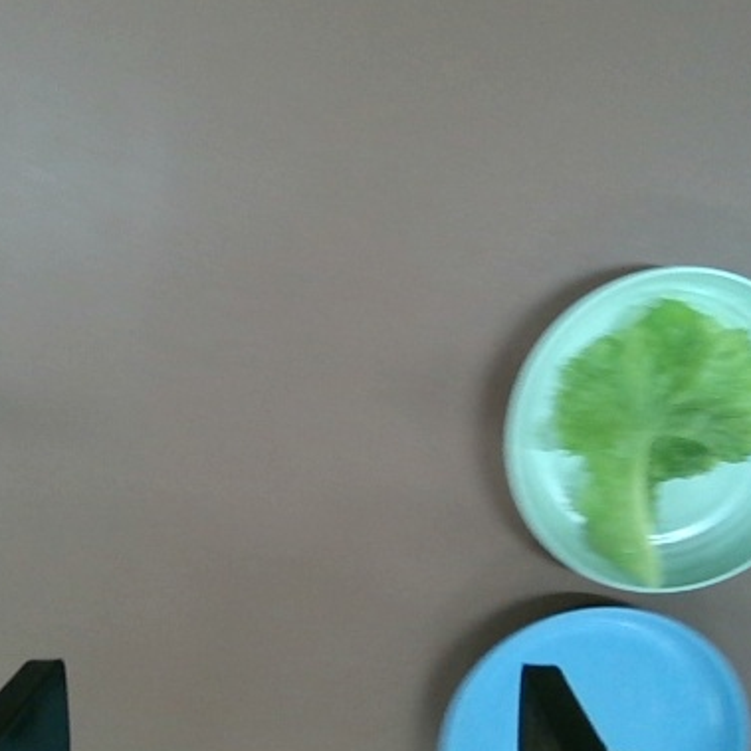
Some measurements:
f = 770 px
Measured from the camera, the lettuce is 0.456 meters away.
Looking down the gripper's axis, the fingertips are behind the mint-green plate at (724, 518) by 0.319 meters.
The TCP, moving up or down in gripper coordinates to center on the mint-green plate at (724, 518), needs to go 0.030 meters down.
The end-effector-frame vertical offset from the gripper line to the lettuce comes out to 0.047 meters up.
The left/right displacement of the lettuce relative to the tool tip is 0.203 meters right.
